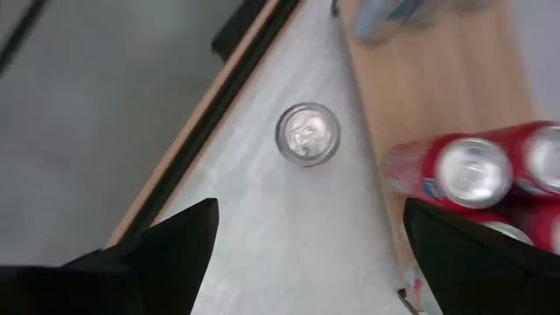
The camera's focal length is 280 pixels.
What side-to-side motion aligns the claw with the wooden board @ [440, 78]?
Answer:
180 millimeters to the right
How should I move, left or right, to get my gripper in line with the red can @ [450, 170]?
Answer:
right
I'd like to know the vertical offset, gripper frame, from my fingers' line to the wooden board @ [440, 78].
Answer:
33 millimeters up
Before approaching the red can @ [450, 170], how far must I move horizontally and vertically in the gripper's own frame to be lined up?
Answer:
120 millimeters to the right, then 27 millimeters down
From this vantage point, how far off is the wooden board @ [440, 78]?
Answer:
~339 millimeters
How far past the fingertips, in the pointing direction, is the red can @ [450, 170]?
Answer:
~107 millimeters
